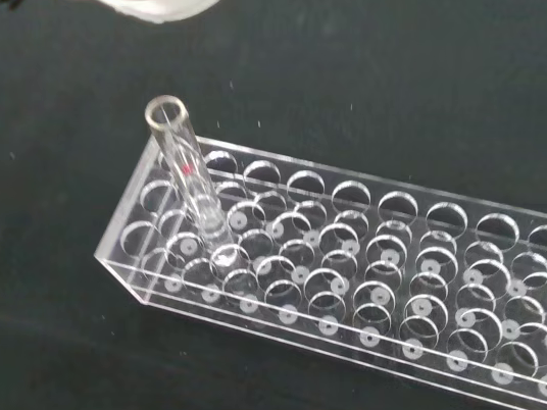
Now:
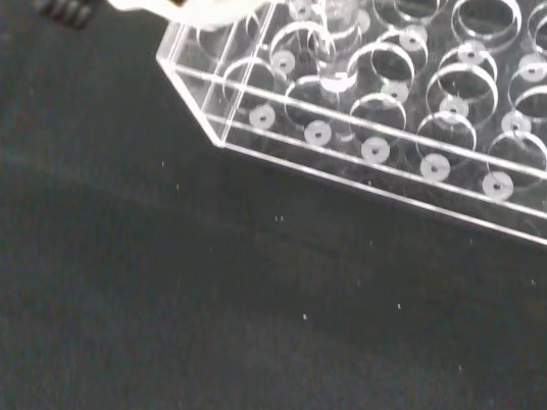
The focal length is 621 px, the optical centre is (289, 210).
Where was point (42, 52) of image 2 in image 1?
[23, 244]
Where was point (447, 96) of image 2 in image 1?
[295, 265]
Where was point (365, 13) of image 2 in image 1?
[242, 213]
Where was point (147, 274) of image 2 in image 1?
[90, 399]
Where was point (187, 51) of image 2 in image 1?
[115, 253]
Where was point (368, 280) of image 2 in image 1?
[244, 395]
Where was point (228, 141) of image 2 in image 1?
[149, 301]
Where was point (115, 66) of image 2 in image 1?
[74, 252]
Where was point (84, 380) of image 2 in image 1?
out of view
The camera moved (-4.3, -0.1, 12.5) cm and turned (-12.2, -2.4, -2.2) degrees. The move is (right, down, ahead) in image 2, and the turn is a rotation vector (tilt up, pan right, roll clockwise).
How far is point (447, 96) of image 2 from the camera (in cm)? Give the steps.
In image 1: (295, 265)
Lens distortion: small
Corrected for the turn = (295, 265) rotated by (12.2, 2.4, 2.2) degrees = (322, 133)
Shift in x = 322 - 447 = -125 px
Pixels from centre = 322 - 289 = 33 px
Depth = (focal length * move right - pixels from centre * move ahead) / shift = (621 * (-4.3) - 33 * 12.5) / (-125) = (-2670.3 - 412.5) / (-125) = -3082.8 / (-125) = 24.7 cm
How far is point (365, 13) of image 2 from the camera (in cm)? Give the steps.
In image 1: (242, 213)
Lens distortion: small
Corrected for the turn = (242, 213) rotated by (12.2, 2.4, 2.2) degrees = (270, 78)
Shift in x = 270 - 365 = -95 px
Pixels from centre = 270 - 289 = -19 px
Depth = (focal length * move right - pixels from centre * move ahead) / shift = (621 * (-4.3) - (-19) * 12.5) / (-95) = (-2670.3 - (-237.5)) / (-95) = -2432.8 / (-95) = 25.6 cm
